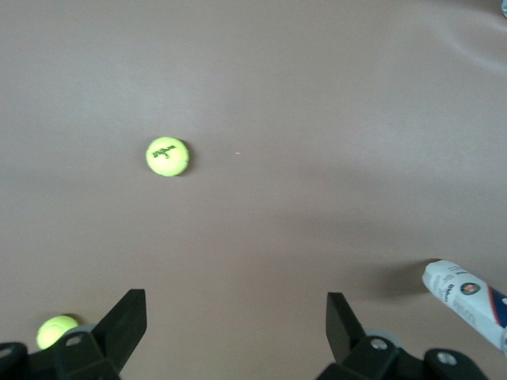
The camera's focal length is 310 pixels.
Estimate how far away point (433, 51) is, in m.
0.552
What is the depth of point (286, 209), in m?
0.600
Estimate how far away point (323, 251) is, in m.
0.617
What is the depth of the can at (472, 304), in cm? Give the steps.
True size ~ 6.9 cm
Opposite edges: (461, 318), (488, 286)
Apparent size = sqrt((488 - 461)**2 + (318 - 286)**2) = 42 px
Distance = focal length * true size / apparent size = 310 * 6.9 / 42 = 50.9 cm
